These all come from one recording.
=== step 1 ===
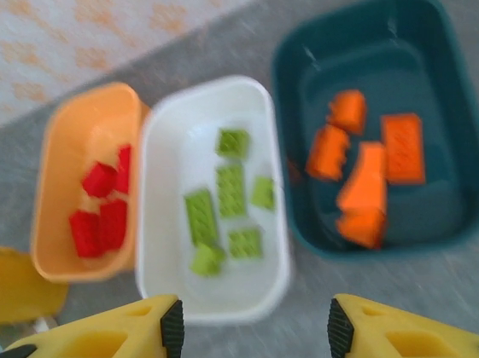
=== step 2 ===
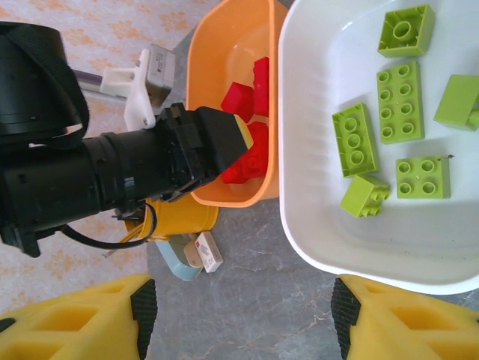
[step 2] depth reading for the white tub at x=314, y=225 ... 10.7 in
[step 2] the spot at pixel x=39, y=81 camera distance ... 6.6 in
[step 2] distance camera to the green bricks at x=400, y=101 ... 9.5 in
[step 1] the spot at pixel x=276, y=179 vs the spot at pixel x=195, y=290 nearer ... The spot at pixel x=276, y=179
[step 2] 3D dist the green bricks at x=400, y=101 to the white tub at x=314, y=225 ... 5.1 in
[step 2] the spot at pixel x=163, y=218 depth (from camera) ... 15.5 in
